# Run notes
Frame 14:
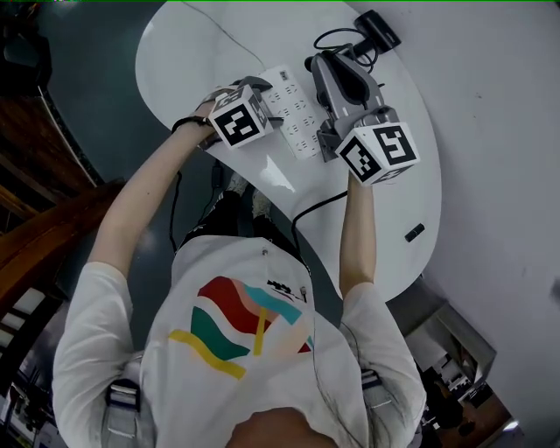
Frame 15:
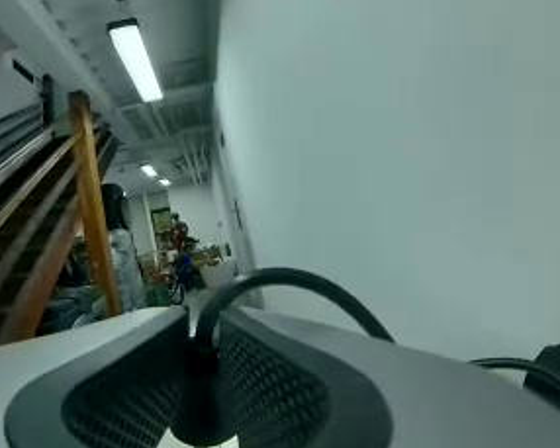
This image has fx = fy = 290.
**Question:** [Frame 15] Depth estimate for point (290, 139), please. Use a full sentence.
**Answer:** Along the camera's viewing axis, point (290, 139) is 1.015 m out.

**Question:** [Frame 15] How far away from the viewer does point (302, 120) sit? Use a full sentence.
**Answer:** Looking through the camera, point (302, 120) is about 0.865 m away.

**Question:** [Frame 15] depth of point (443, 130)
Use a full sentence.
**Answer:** The range from the camera to point (443, 130) is 0.389 m.

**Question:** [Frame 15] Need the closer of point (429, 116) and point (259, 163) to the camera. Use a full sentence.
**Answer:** In the depth comparison of point (429, 116) and point (259, 163), the closer one is point (429, 116).

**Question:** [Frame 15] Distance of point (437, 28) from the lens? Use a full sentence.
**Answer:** Point (437, 28) appears at a camera distance of 0.322 m.

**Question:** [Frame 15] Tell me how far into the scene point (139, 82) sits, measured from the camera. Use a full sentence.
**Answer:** Point (139, 82) lies at roughly 2.078 m from the camera.

